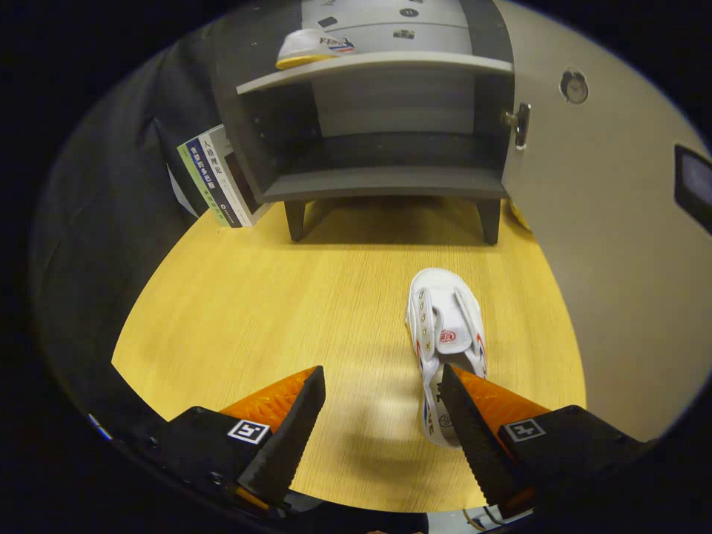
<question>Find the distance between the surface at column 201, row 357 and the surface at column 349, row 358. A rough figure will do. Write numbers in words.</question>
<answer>two hundred fifty-two millimetres</answer>
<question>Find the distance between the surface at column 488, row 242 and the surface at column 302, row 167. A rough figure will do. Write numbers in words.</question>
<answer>three hundred thirty-seven millimetres</answer>
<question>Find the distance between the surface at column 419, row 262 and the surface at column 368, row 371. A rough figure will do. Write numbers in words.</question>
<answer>one hundred eighty-nine millimetres</answer>
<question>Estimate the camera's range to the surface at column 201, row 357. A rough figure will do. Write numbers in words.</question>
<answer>three hundred eight millimetres</answer>
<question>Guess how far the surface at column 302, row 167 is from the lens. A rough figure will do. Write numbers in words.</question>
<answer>three hundred seventy-nine millimetres</answer>
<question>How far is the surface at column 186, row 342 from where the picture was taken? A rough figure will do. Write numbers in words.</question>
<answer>three hundred thirty-four millimetres</answer>
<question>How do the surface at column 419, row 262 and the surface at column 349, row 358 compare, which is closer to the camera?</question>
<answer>the surface at column 349, row 358</answer>
